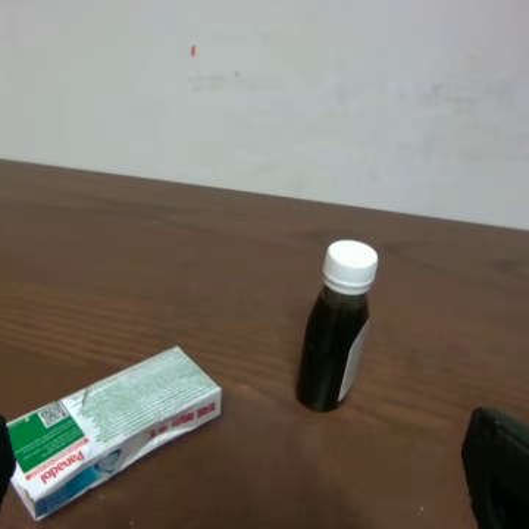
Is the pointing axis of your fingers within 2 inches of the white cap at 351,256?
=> No.
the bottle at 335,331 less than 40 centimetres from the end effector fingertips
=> Yes.
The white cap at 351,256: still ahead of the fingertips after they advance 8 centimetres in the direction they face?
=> Yes.
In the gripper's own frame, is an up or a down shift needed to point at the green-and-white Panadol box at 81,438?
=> Down.
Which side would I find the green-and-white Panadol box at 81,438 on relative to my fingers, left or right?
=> Left.
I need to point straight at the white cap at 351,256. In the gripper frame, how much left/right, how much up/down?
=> Right by 0.071 metres, down by 0.043 metres.
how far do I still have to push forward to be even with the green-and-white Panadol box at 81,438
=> 0.117 metres.
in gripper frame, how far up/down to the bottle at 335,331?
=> Down by 0.090 metres.
